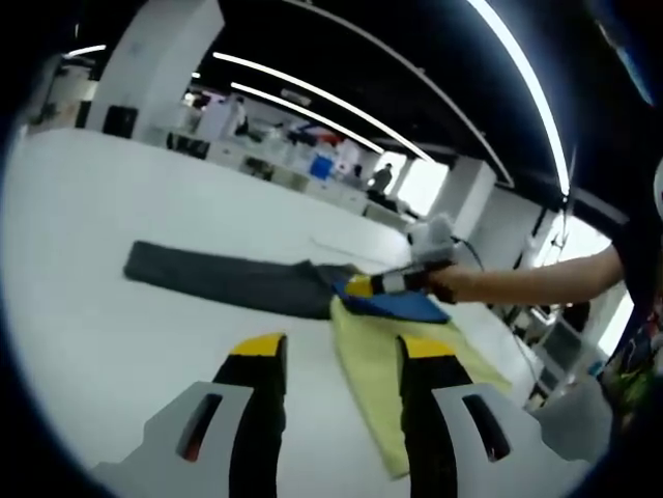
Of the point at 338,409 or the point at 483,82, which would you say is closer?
the point at 338,409

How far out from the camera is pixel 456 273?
30.9 cm

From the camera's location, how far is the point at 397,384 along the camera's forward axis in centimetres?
23.7

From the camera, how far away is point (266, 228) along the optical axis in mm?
515

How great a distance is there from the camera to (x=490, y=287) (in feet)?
0.924

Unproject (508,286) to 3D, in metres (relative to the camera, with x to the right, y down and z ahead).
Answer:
(0.263, 0.068, 0.266)

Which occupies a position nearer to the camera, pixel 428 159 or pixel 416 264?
pixel 416 264

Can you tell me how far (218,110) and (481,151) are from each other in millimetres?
4446

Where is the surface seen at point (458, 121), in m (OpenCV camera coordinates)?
(2.027, -2.079, 2.959)

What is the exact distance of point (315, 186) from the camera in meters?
2.384

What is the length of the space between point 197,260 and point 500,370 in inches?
25.43

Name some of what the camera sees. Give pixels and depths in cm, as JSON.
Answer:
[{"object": "garment", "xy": [373, 353], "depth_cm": 27.8}]

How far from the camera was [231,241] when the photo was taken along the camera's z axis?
0.383 m

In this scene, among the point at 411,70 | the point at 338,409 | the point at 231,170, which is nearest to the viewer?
the point at 338,409

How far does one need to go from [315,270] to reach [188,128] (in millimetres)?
2327

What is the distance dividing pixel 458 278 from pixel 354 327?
0.177 m

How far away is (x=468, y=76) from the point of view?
1.754 meters

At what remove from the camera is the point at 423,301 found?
512 mm
